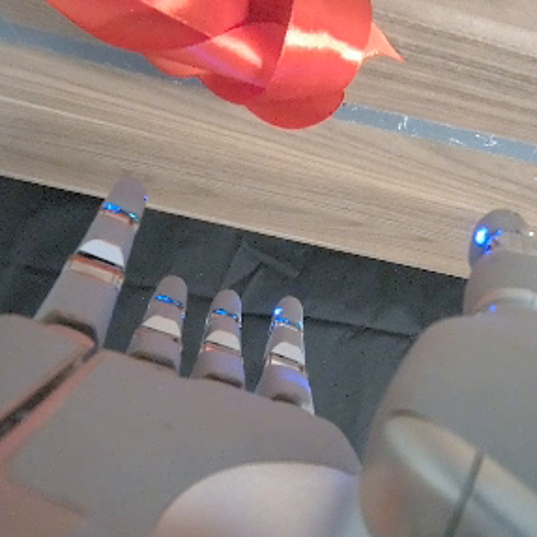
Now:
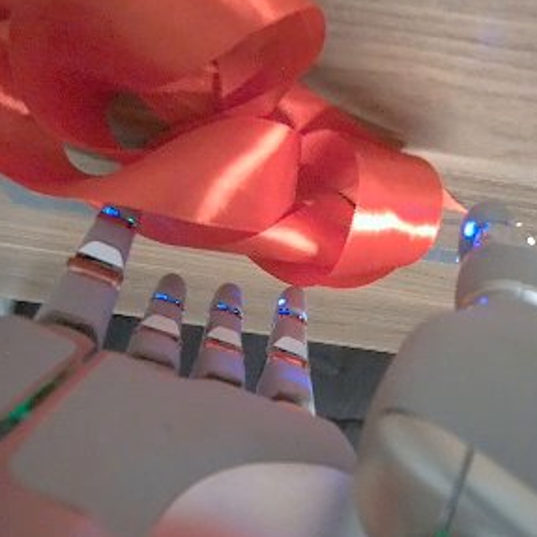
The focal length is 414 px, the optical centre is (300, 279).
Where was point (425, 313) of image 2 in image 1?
[375, 198]
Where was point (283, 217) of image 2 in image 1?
[234, 28]
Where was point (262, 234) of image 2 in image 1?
[214, 40]
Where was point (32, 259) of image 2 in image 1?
[1, 113]
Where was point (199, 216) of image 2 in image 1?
[157, 2]
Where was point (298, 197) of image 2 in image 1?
[248, 14]
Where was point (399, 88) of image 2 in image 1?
out of view
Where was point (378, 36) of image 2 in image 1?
out of view
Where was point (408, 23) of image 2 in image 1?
out of view
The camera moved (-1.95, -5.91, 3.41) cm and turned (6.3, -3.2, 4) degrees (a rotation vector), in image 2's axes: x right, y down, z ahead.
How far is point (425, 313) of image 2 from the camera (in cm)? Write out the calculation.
Match in image 1: (375, 198)
Lens distortion: small, but non-square pixels can throw off triangulation
Estimated depth ≈ 35.1 cm
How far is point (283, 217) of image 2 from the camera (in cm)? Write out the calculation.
Match in image 1: (234, 28)
Lens distortion: small, but non-square pixels can throw off triangulation
Estimated depth ≈ 16.7 cm
